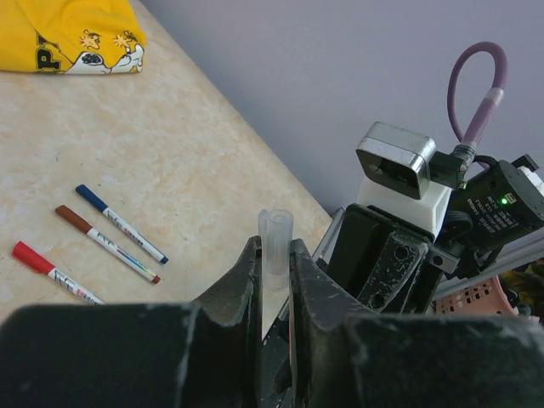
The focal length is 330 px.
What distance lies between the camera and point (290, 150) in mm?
799

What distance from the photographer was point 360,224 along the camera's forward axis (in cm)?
21.5

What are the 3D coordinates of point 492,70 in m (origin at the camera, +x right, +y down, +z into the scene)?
(0.389, -0.242, 0.590)

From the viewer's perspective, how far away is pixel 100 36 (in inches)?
20.15

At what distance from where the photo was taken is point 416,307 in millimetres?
226

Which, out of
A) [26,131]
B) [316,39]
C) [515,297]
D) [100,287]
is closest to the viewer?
[100,287]

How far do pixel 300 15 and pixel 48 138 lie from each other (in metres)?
0.516

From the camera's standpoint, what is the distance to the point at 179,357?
35 mm

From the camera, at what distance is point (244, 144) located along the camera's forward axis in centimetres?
70.0

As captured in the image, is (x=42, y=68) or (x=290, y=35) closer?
(x=42, y=68)

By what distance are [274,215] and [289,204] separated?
1.821ft

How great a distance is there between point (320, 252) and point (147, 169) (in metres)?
0.365

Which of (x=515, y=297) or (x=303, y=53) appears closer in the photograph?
(x=303, y=53)

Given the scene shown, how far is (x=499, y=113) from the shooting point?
2.003 feet

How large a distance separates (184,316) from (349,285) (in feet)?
0.641

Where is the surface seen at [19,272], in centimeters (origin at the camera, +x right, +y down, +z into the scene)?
(-25.2, 6.7, 32.2)

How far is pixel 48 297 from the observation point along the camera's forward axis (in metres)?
0.328
